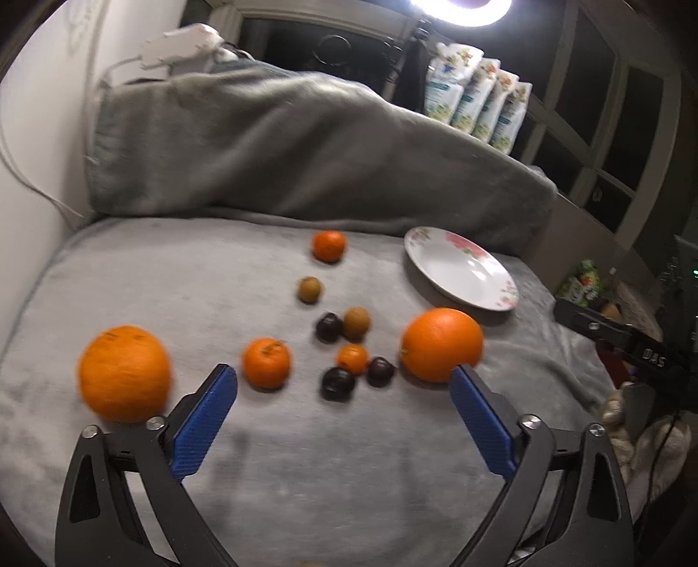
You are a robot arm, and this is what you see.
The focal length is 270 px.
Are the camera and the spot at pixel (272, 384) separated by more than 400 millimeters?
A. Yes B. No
B. No

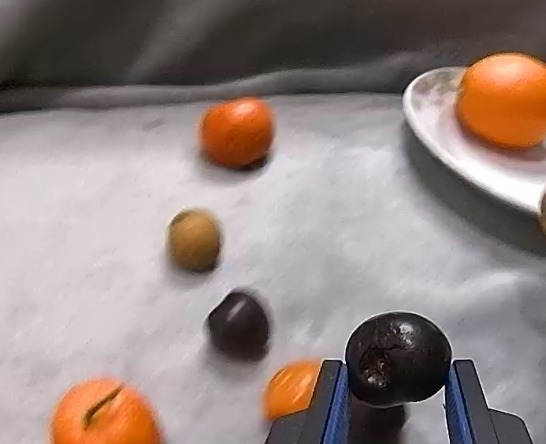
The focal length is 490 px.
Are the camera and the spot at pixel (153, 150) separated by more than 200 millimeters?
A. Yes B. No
A. Yes

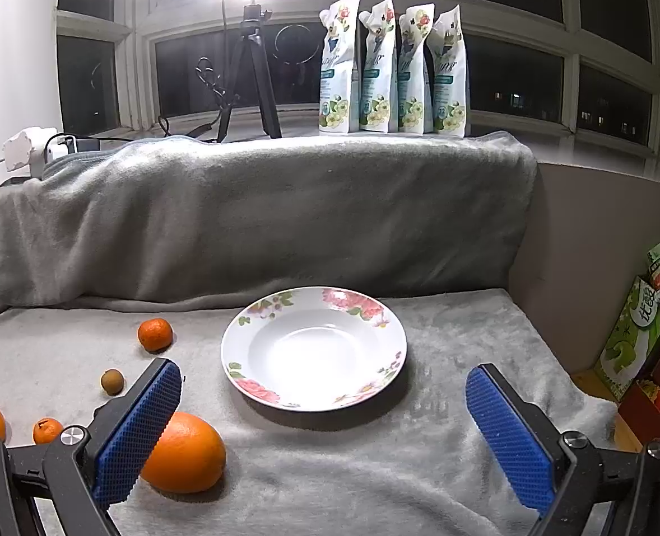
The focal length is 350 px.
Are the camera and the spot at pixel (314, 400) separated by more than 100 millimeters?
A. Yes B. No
A. Yes

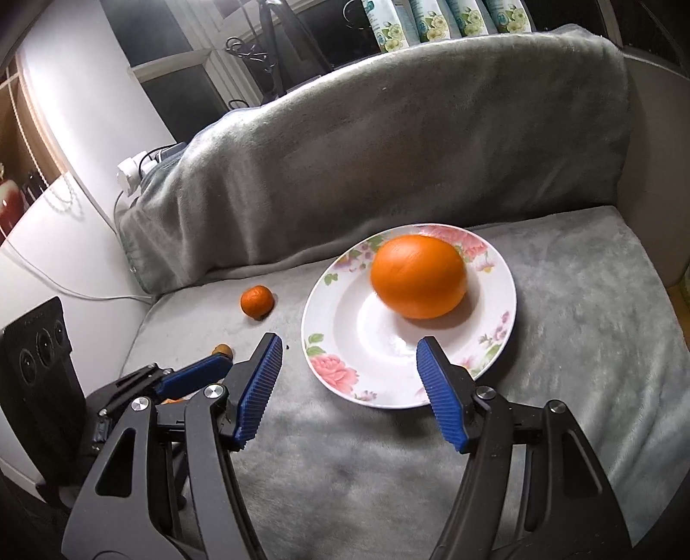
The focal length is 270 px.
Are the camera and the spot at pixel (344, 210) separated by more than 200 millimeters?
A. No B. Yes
B. Yes

